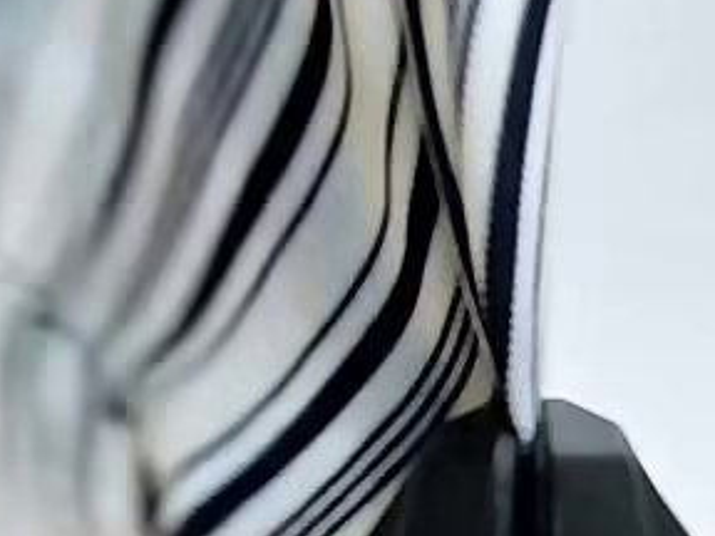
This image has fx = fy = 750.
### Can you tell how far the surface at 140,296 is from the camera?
150 mm

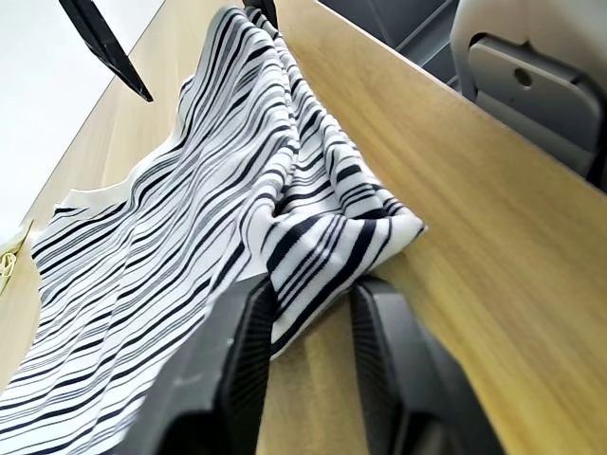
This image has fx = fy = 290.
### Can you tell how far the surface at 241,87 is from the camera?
164 mm

